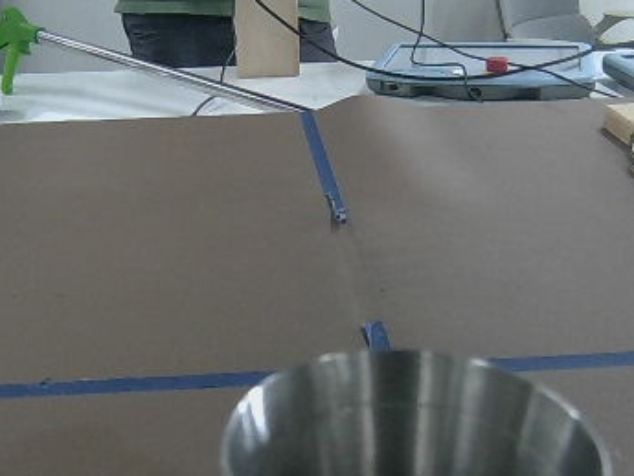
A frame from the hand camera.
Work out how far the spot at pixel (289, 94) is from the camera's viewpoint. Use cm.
120.5
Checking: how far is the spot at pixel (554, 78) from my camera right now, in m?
1.120
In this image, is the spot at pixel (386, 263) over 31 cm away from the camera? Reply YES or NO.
YES.
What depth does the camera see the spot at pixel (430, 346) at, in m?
0.359
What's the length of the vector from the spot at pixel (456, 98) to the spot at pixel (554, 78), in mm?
125
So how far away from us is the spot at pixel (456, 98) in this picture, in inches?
45.8
